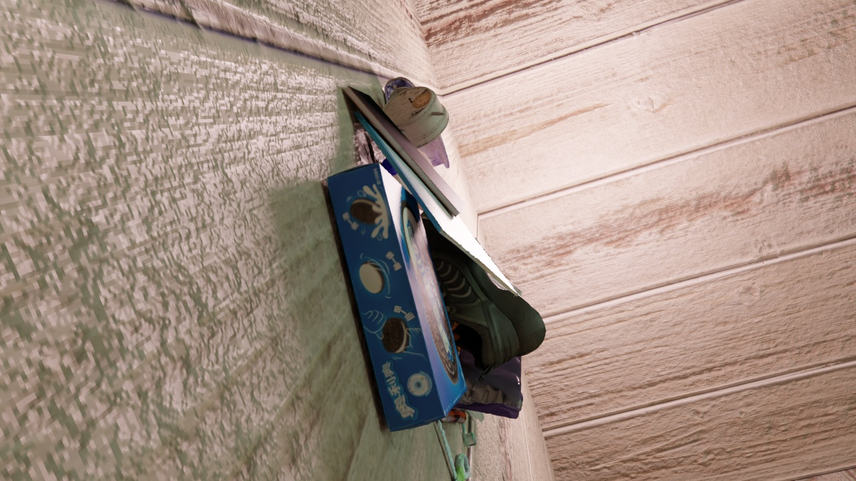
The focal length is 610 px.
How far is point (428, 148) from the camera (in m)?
1.08
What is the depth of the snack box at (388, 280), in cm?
62.9
